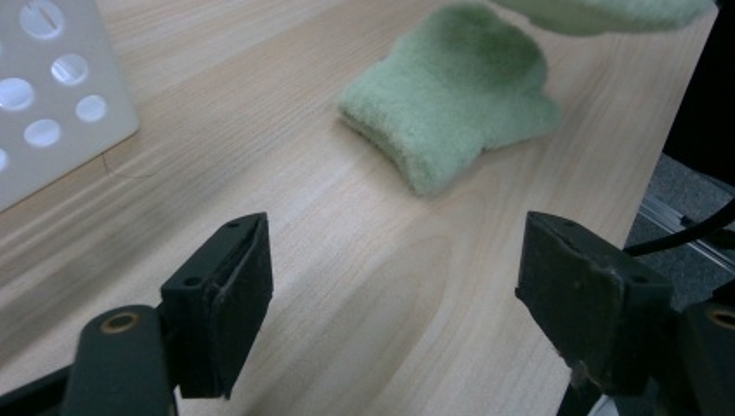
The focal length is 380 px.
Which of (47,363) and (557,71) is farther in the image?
(557,71)

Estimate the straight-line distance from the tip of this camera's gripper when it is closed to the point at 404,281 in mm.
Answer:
27

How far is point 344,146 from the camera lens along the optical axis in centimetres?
15.9

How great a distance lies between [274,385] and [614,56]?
28.3 centimetres

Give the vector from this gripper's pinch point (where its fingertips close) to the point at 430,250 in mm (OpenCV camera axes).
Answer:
(14, 10, 28)

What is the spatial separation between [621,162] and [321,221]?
161mm

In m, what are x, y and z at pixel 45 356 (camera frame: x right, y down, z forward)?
(-0.084, 0.039, 0.098)

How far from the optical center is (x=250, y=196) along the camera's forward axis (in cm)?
13.6

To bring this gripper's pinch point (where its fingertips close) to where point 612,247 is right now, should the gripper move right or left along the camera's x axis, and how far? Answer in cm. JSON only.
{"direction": "right", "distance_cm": 3.8}

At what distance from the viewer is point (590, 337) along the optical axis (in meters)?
0.07

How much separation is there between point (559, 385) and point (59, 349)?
149 millimetres

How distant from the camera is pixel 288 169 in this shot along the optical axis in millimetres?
147

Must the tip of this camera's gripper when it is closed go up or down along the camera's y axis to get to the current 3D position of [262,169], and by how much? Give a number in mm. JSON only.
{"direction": "up", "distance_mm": 21}

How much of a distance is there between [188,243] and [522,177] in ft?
0.46

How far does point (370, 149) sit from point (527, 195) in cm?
7.3

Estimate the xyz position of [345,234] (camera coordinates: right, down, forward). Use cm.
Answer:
(-0.7, 1.0, 13.7)

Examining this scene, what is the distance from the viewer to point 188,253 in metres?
0.12

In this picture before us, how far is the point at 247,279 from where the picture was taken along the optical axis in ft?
0.24

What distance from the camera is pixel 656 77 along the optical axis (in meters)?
0.24

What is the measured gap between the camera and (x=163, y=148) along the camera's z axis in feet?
0.46

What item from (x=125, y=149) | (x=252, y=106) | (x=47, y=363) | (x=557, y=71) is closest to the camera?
(x=47, y=363)

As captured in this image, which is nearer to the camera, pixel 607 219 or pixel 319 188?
pixel 319 188

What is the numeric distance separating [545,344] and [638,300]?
3.10 inches

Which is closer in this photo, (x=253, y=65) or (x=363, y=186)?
(x=363, y=186)

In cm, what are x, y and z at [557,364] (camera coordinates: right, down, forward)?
(6.5, 5.4, 12.7)

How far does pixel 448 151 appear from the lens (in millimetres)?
146

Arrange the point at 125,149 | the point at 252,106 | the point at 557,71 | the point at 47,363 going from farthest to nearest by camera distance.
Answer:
the point at 557,71 → the point at 252,106 → the point at 125,149 → the point at 47,363
